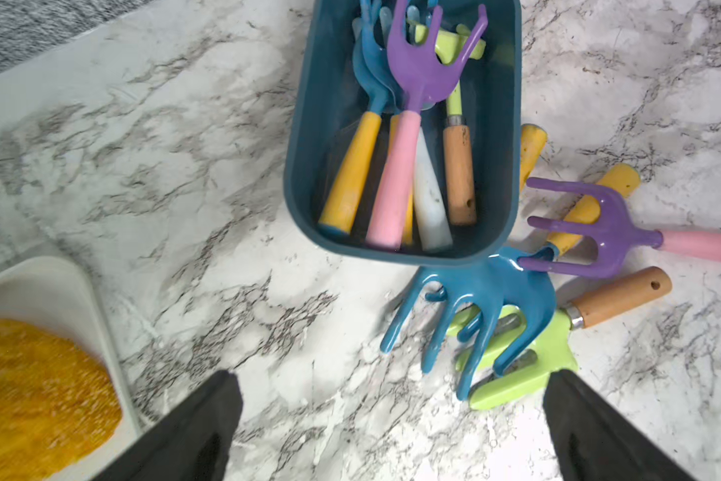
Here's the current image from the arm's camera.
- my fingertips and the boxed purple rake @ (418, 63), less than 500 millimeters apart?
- Yes.
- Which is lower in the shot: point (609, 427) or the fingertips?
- Point (609, 427).
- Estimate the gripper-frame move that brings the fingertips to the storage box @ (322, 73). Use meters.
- Left: 0.050 meters / up: 0.050 meters / forward: 0.210 meters.
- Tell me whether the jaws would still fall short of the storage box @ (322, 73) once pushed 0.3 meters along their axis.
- No.
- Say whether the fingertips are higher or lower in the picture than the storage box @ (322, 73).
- Lower.
